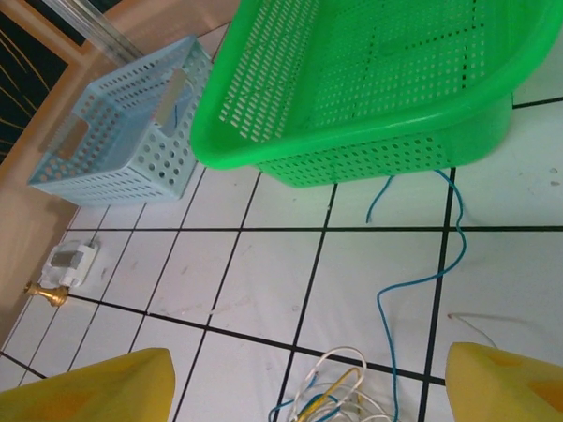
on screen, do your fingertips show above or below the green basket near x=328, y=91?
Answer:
The fingertips appear below the green basket near x=328, y=91 in the picture.
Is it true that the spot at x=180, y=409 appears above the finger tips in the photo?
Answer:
No.
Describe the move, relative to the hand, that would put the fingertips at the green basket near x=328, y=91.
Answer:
From the current fingertip position, the green basket near x=328, y=91 is reached by moving 0.027 m to the right, 0.028 m up and 0.348 m forward.
